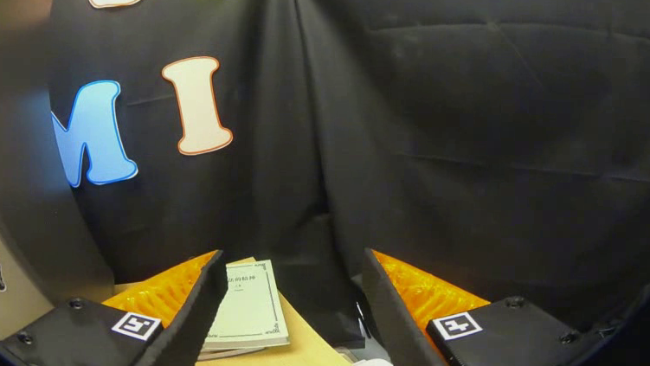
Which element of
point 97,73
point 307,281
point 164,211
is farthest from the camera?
point 307,281

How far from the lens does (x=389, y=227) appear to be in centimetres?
76.9

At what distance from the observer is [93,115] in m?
0.468

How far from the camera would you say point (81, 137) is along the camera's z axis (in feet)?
1.517

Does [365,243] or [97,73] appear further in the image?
[365,243]

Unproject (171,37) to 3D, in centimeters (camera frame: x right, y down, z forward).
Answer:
(-39.7, -41.9, 54.1)

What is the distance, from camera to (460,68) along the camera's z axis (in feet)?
1.660

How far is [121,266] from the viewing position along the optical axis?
60.7cm

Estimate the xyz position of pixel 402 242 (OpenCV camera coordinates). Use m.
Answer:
(0.225, 0.199, 0.760)

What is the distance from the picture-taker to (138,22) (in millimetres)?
470

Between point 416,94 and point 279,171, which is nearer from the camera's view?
point 416,94

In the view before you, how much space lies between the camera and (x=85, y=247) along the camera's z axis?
1.262ft

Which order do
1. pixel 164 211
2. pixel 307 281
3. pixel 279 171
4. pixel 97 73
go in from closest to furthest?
1. pixel 97 73
2. pixel 164 211
3. pixel 279 171
4. pixel 307 281

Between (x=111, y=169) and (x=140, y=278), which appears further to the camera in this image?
(x=140, y=278)

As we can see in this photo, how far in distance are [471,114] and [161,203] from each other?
795 mm

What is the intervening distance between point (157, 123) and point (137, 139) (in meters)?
0.073

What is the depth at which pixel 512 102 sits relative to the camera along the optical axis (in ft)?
1.519

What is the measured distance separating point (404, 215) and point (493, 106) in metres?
0.388

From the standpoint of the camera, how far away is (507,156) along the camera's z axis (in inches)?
20.20

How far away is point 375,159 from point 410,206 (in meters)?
0.172

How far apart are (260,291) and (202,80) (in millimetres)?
596

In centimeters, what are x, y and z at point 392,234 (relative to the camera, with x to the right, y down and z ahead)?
(19.6, 17.4, 77.3)

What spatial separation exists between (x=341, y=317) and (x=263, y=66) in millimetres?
1193
